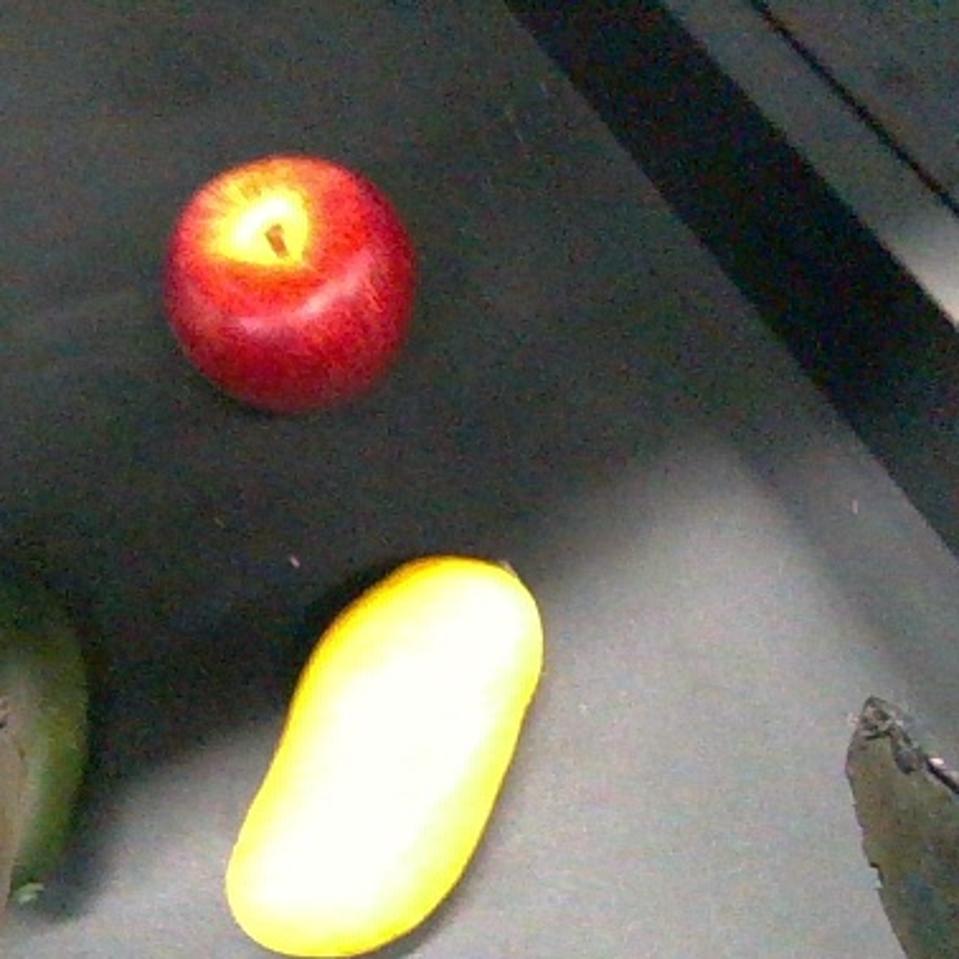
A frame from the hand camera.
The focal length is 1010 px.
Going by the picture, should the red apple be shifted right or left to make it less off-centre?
Right

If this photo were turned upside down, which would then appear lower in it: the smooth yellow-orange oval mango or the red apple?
The red apple

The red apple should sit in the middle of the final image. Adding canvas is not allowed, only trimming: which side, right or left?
Right

